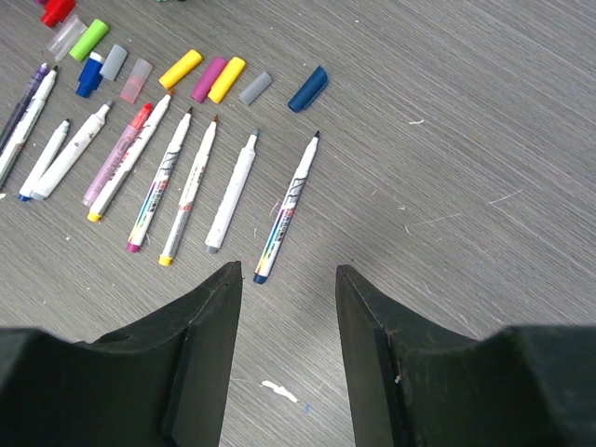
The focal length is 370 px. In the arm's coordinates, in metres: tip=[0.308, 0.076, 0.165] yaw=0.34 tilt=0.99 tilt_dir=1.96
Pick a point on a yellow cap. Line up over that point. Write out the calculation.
Yellow cap: pixel (235, 67)
Where the gripper would land: (305, 270)
Gap right in the image ≈ -0.057 m
Gap up in the image ≈ 0.172 m
Image right, in the arm's axes = (cos(yaw), sin(yaw)) = (cos(0.34), sin(0.34)) = (0.943, 0.333)
Image up, in the arm's axes = (-sin(yaw), cos(yaw)) = (-0.333, 0.943)
Move = gap right × image right + gap up × image up = -0.057 × (0.943, 0.333) + 0.172 × (-0.333, 0.943) = (-0.111, 0.143) m
Target = tip + move = (0.308, 0.076) + (-0.111, 0.143) = (0.197, 0.219) m
Distance to move = √((-0.111)² + 0.143²) = 0.181 m
Lined up to begin with (within 0.02 m)? 0.181 ≥ 0.02, so no
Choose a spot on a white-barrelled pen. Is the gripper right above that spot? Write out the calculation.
White-barrelled pen: pixel (48, 154)
Where the gripper would land: (305, 270)
Gap right in the image ≈ -0.230 m
Gap up in the image ≈ 0.105 m
Image right, in the arm's axes = (cos(yaw), sin(yaw)) = (cos(0.34), sin(0.34)) = (0.943, 0.333)
Image up, in the arm's axes = (-sin(yaw), cos(yaw)) = (-0.333, 0.943)
Move = gap right × image right + gap up × image up = -0.230 × (0.943, 0.333) + 0.105 × (-0.333, 0.943) = (-0.252, 0.022) m
Target = tip + move = (0.308, 0.076) + (-0.252, 0.022) = (0.056, 0.098) m
Distance to move = √((-0.252)² + 0.022²) = 0.253 m
Lined up (within 0.02 m)? 0.253 ≥ 0.02, so no
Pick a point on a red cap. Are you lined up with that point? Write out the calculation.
Red cap: pixel (48, 19)
Where the gripper would land: (305, 270)
Gap right in the image ≈ -0.233 m
Gap up in the image ≈ 0.231 m
Image right, in the arm's axes = (cos(yaw), sin(yaw)) = (cos(0.34), sin(0.34)) = (0.943, 0.333)
Image up, in the arm's axes = (-sin(yaw), cos(yaw)) = (-0.333, 0.943)
Move = gap right × image right + gap up × image up = -0.233 × (0.943, 0.333) + 0.231 × (-0.333, 0.943) = (-0.297, 0.140) m
Target = tip + move = (0.308, 0.076) + (-0.297, 0.140) = (0.011, 0.216) m
Distance to move = √((-0.297)² + 0.140²) = 0.328 m
Lined up (within 0.02 m)? 0.328 ≥ 0.02, so no
